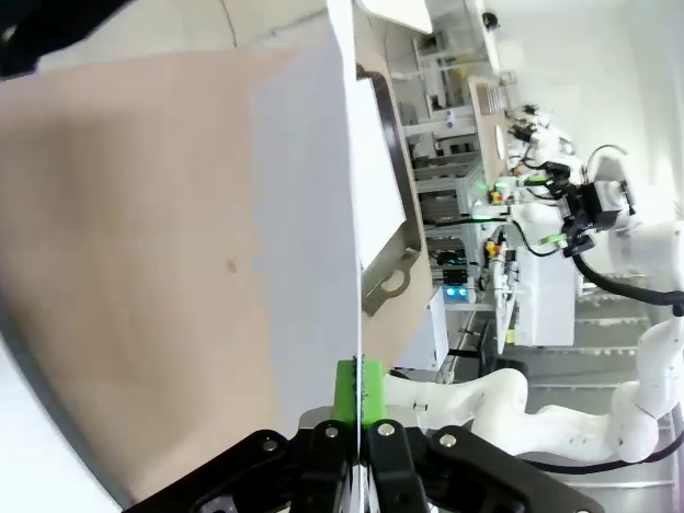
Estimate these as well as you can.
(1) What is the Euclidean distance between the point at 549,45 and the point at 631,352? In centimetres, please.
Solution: Approximately 365.3 cm
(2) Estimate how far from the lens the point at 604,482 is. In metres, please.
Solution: Approximately 2.342 m
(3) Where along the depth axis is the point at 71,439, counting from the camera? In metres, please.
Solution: Approximately 0.248 m
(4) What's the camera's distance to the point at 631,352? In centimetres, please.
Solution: Approximately 369.3 cm
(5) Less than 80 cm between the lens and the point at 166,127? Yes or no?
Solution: Yes
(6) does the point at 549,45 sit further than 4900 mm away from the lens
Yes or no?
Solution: No
